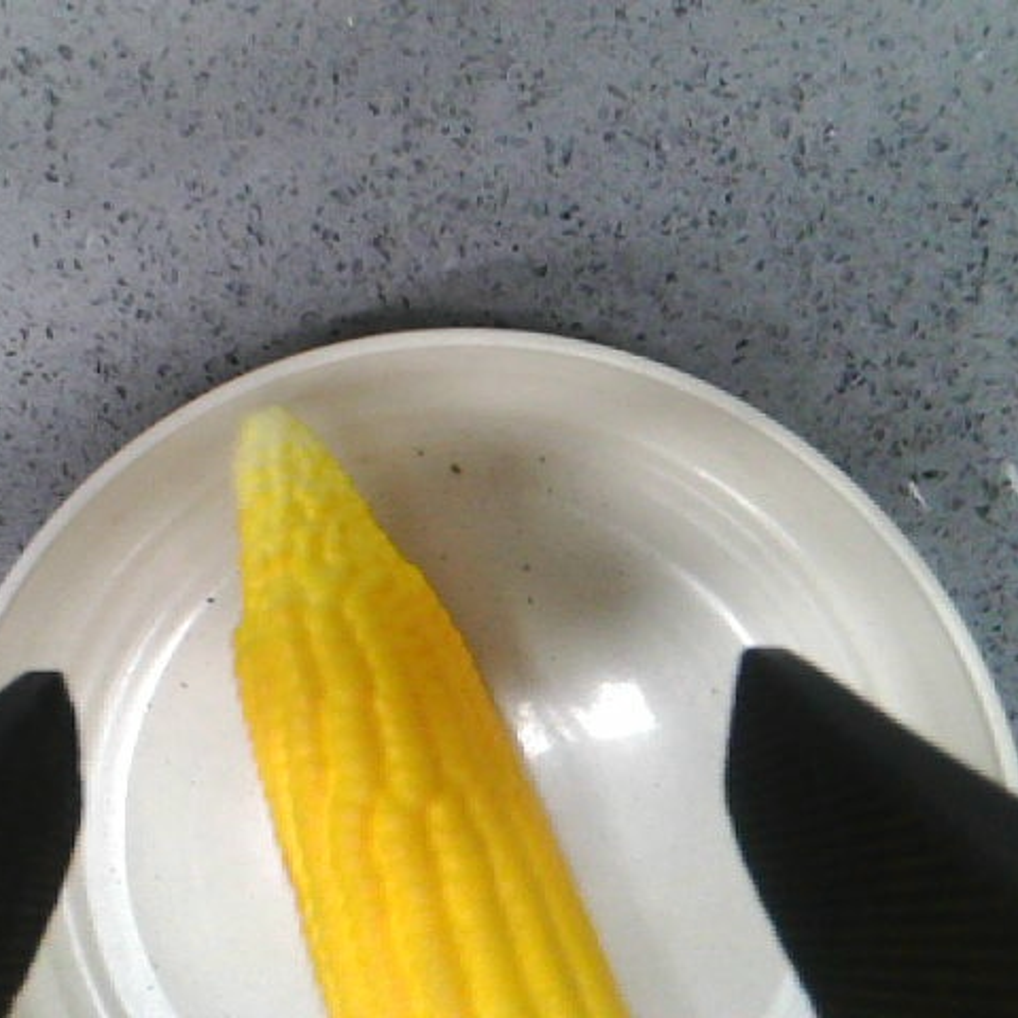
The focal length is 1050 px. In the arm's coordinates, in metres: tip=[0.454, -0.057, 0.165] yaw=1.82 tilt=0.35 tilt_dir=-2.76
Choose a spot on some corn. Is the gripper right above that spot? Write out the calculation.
Corn: pixel (423, 859)
Going straight down, the gripper lands at: (405, 655)
Offset right in the image ~ 0.003 m
Offset up in the image ~ -0.025 m
Image right, in the arm's axes = (cos(yaw), sin(yaw)) = (cos(1.82), sin(1.82)) = (-0.247, 0.969)
Image up, in the arm's axes = (-sin(yaw), cos(yaw)) = (-0.969, -0.247)
Move = offset right * image right + offset up * image up = 0.003 * (-0.247, 0.969) + (-0.025) * (-0.969, -0.247) = (0.023, 0.009) m
Goal = tip + move = (0.454, -0.057) + (0.023, 0.009) = (0.477, -0.048) m
Length of the move = sqrt(0.023**2 + 0.009**2) = 0.025 m
Lined up (within 0.02 m)? 0.025 >= 0.02, so no
